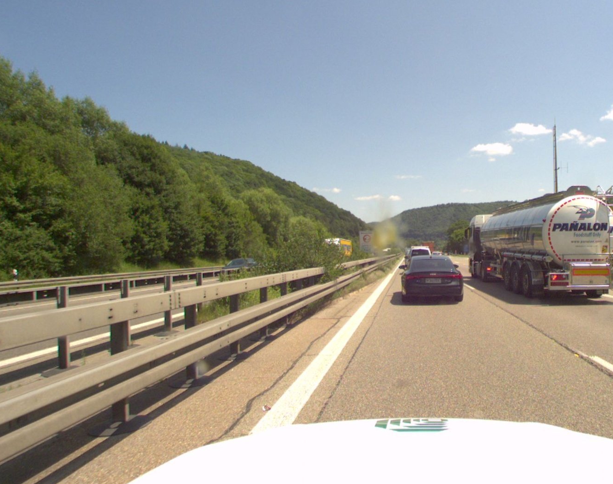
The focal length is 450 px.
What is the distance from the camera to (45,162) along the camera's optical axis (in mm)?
32942

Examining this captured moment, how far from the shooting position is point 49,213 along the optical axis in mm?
33421

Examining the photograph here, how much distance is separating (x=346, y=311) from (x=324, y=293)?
2.63 feet

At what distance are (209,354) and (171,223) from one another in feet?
145

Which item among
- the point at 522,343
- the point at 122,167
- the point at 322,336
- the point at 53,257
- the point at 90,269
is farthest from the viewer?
the point at 122,167

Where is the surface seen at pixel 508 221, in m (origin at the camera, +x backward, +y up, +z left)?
(-16.29, 0.82, -7.94)

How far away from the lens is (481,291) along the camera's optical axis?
1594cm

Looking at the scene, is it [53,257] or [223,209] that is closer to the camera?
[53,257]

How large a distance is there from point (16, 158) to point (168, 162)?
18.9 metres

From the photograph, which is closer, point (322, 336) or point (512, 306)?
point (322, 336)

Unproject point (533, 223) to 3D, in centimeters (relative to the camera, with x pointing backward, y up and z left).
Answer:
(-1253, 57, -693)

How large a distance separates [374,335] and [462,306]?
4732 mm

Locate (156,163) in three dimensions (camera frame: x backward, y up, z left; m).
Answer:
(-47.75, 7.40, 13.65)

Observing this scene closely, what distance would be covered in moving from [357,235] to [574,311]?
31183 millimetres

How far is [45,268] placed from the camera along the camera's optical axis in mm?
32774

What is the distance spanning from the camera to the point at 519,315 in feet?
31.9

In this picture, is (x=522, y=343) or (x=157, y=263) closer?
(x=522, y=343)

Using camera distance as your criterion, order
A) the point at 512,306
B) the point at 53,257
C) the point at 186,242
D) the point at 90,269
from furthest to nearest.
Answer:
1. the point at 186,242
2. the point at 90,269
3. the point at 53,257
4. the point at 512,306

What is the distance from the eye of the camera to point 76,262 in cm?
3532

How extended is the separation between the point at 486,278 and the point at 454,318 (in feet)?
37.9

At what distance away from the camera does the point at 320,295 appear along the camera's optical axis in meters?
11.2

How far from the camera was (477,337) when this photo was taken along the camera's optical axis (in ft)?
24.7

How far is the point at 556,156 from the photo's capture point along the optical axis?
58.6 m
